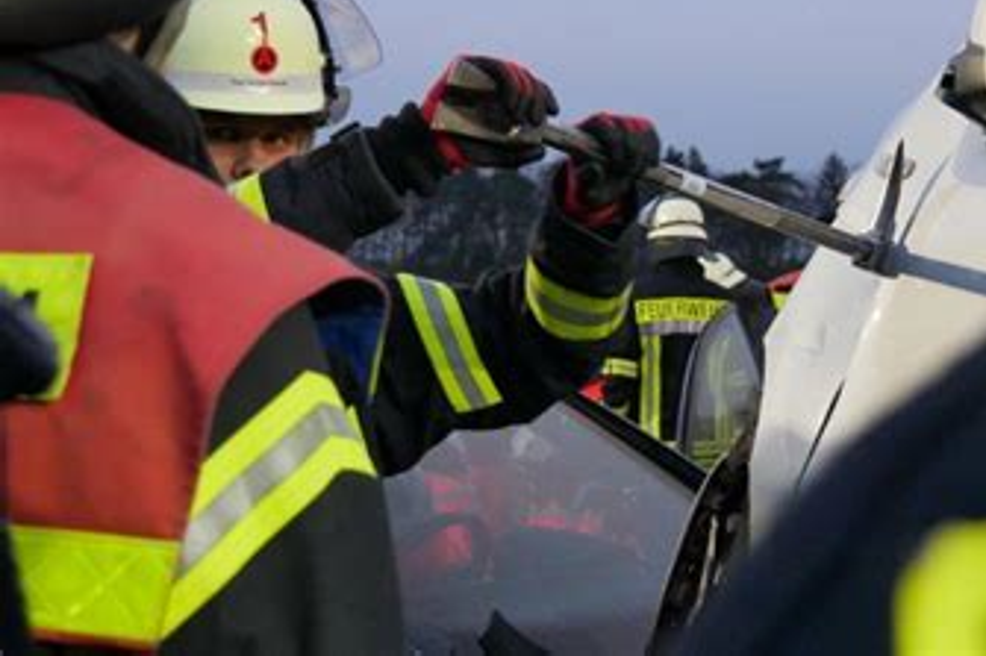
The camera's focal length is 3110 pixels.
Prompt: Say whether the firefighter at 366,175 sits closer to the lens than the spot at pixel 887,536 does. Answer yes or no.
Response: No

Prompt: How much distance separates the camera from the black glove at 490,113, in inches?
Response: Approx. 147 in

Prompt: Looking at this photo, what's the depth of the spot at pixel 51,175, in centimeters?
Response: Approx. 262 cm

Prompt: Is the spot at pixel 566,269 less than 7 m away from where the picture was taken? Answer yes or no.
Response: Yes

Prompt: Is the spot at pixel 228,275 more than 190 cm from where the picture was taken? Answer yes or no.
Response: Yes

